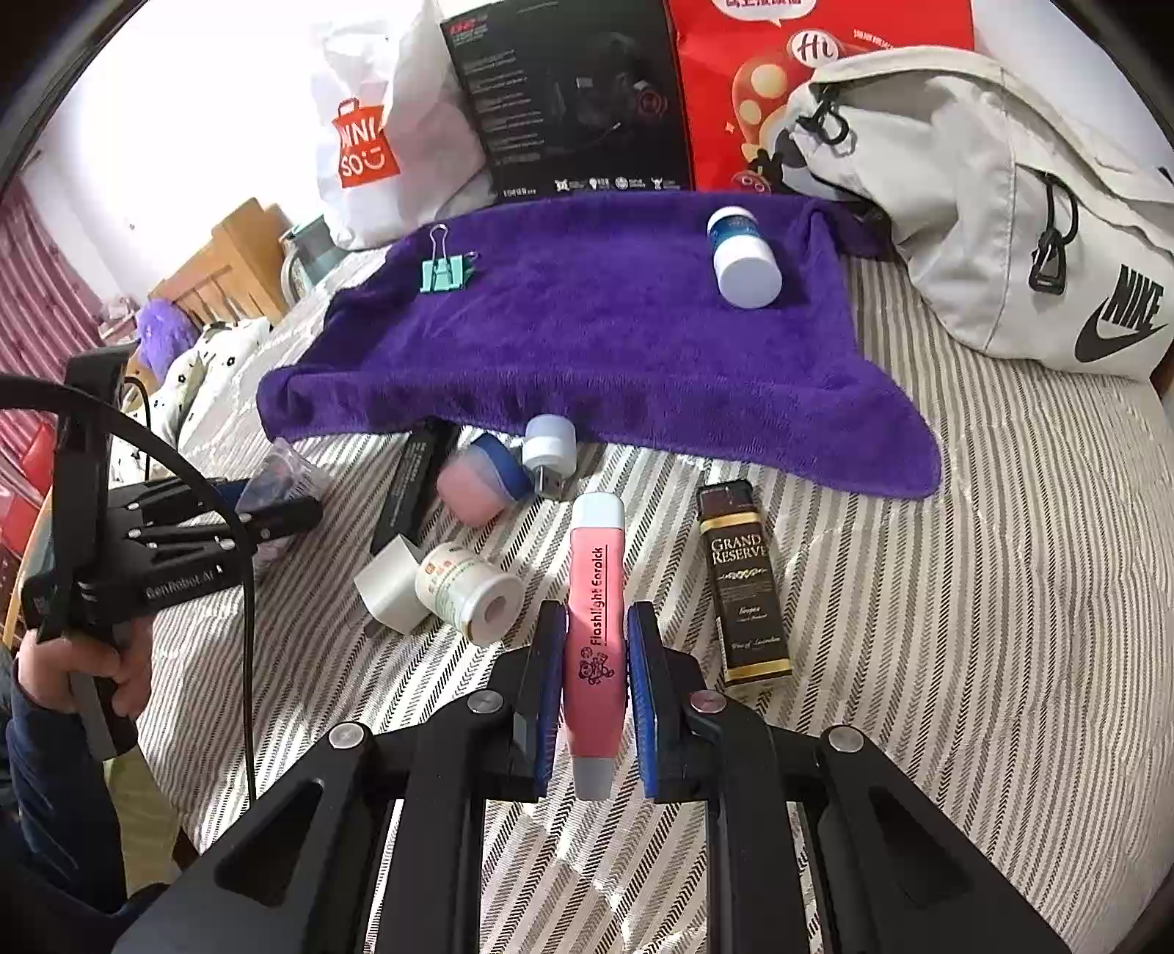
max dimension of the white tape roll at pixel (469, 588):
4.1 cm
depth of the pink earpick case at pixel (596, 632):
11.0 cm
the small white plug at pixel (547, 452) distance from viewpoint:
18.2 cm
